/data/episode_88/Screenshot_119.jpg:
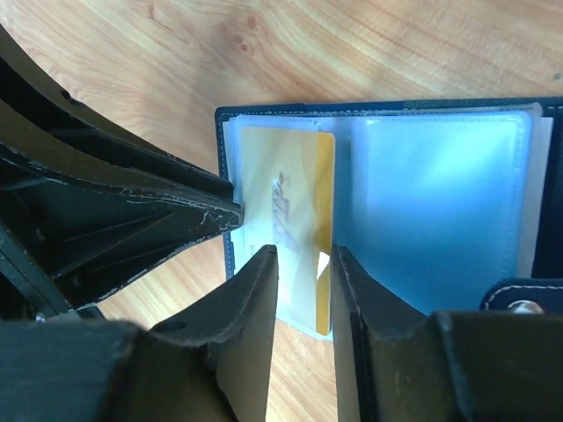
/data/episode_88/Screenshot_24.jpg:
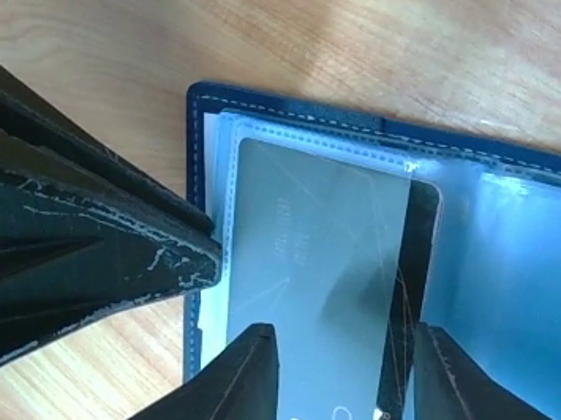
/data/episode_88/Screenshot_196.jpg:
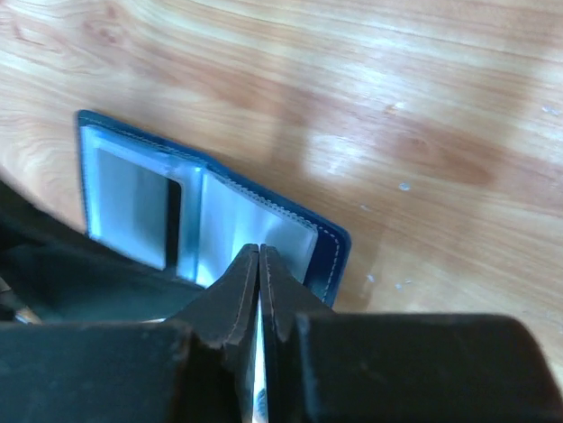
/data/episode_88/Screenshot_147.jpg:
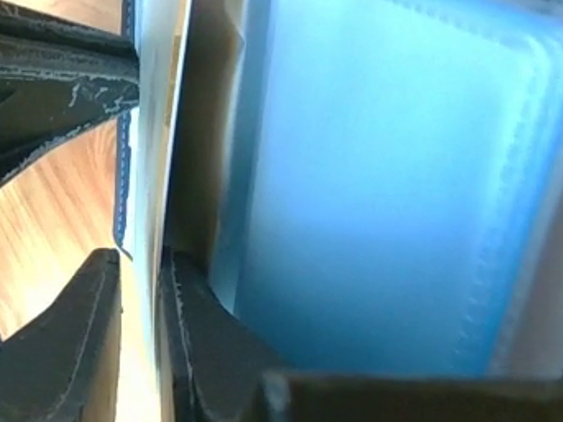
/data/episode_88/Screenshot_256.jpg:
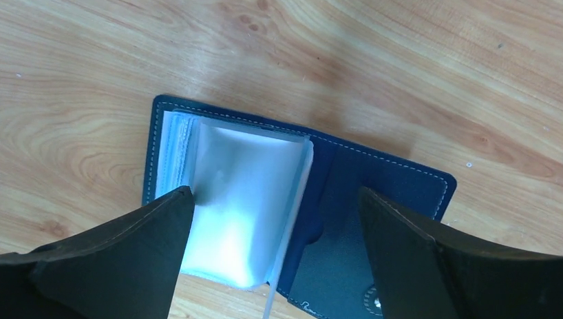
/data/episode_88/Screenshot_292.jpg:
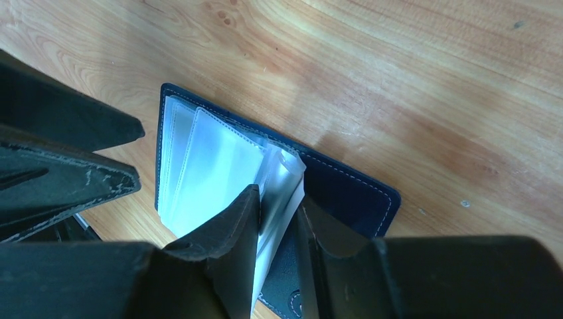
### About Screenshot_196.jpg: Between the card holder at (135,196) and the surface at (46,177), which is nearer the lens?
card holder at (135,196)

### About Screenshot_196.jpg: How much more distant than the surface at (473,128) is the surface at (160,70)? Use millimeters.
47

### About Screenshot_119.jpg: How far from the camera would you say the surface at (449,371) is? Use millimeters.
34

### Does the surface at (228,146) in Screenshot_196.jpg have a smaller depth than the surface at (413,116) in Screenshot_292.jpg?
No

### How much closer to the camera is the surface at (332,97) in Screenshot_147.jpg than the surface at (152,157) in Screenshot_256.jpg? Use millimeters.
55

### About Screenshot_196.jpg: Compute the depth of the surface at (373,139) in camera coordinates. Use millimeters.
133

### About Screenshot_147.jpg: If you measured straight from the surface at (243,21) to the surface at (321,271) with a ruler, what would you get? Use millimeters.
41

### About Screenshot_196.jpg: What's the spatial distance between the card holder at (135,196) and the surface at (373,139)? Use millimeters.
127

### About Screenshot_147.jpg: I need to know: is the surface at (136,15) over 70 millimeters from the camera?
Yes

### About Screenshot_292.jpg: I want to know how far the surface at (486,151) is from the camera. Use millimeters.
105

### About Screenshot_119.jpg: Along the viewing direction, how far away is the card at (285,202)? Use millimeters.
159

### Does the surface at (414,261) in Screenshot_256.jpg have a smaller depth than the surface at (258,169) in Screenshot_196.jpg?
Yes

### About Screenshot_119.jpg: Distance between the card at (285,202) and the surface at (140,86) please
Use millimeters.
136

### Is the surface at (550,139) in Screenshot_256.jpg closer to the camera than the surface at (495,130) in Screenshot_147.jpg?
No

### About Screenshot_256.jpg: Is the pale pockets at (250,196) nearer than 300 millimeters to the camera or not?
Yes

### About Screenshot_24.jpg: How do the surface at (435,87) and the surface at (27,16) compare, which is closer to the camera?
surface at (435,87)

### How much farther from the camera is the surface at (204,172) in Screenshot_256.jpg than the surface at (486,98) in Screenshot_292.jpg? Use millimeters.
46

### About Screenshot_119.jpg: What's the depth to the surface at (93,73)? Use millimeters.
267

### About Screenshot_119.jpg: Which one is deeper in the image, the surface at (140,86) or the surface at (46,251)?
surface at (140,86)

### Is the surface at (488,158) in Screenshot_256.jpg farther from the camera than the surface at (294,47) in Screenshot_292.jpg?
Yes

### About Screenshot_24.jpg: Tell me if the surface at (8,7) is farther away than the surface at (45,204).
Yes

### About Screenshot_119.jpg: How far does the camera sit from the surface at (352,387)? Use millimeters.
73

